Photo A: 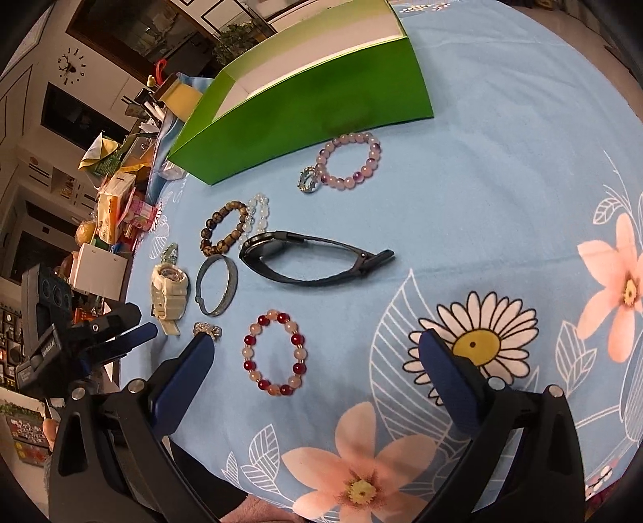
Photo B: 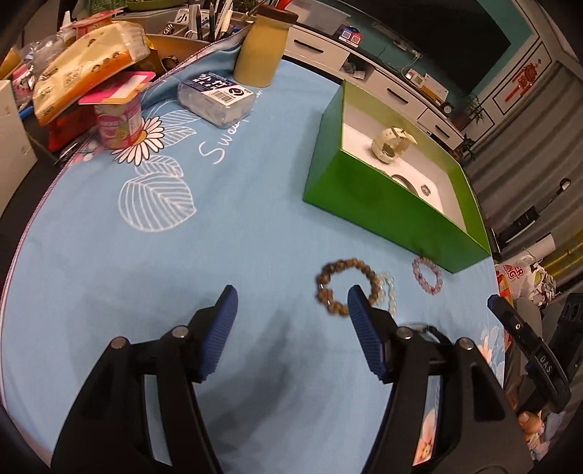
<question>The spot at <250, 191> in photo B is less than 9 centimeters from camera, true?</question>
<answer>No.</answer>
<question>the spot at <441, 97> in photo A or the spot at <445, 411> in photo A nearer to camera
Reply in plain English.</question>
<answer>Between the spot at <441, 97> in photo A and the spot at <445, 411> in photo A, the one more in the foreground is the spot at <445, 411> in photo A.</answer>
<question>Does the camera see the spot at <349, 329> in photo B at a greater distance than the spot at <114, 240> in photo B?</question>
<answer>Yes.</answer>
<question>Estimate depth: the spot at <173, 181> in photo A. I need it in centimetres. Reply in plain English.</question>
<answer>Relative to the camera, the spot at <173, 181> in photo A sits at a depth of 39 centimeters.</answer>
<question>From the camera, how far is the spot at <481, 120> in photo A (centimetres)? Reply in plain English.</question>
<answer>Seen from the camera, the spot at <481, 120> in photo A lies at a depth of 13 centimeters.</answer>
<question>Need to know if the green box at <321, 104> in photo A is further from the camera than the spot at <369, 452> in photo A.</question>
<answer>Yes.</answer>
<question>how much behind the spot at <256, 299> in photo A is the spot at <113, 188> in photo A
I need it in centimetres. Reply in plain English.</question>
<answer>Compared with the spot at <256, 299> in photo A, the spot at <113, 188> in photo A is farther from the lens by 13 centimeters.</answer>
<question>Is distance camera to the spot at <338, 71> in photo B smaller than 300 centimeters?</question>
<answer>Yes.</answer>
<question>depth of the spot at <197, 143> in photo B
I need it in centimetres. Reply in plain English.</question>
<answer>The camera depth at the spot at <197, 143> in photo B is 21 centimeters.</answer>
